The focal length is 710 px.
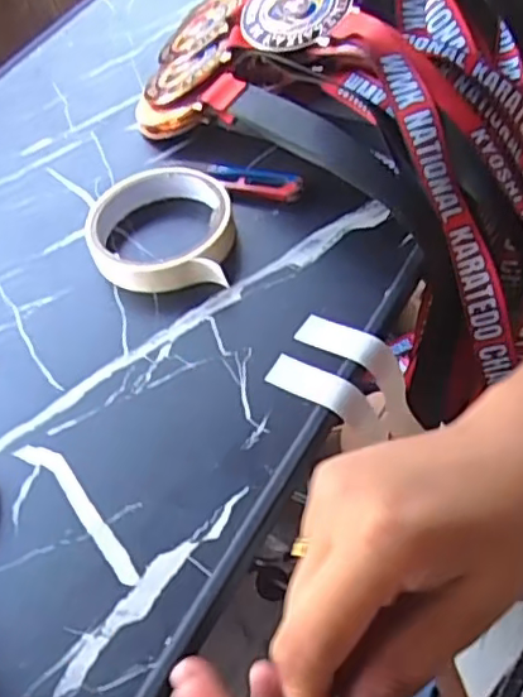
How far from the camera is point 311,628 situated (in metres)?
0.195

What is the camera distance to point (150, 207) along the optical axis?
46.9cm

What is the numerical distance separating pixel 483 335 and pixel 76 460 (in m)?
0.247

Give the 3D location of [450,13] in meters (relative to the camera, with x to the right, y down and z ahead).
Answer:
(0.118, -0.208, 0.451)

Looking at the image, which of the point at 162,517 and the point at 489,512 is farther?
the point at 162,517

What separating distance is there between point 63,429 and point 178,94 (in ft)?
0.851

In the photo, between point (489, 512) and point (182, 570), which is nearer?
point (489, 512)

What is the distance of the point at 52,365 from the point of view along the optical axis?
15.57 inches

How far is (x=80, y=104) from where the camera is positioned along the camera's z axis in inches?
22.04

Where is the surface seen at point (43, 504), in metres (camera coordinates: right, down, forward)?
(-0.106, 0.076, 0.340)

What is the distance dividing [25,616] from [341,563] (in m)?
0.176

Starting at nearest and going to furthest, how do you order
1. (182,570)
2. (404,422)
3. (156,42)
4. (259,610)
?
(182,570)
(404,422)
(259,610)
(156,42)

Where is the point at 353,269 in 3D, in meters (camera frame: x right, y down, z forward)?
(0.053, -0.045, 0.410)

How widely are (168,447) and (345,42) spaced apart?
27.7 cm

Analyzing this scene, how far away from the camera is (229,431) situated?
0.349 meters

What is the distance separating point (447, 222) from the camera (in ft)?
1.348

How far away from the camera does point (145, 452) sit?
0.351 meters

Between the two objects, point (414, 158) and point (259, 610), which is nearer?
point (414, 158)

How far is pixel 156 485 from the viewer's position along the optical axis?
0.337 m

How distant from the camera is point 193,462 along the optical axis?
341mm

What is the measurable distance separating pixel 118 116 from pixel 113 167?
0.062m

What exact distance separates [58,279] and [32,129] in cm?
17.4

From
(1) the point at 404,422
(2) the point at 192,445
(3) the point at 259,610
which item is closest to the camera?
(2) the point at 192,445
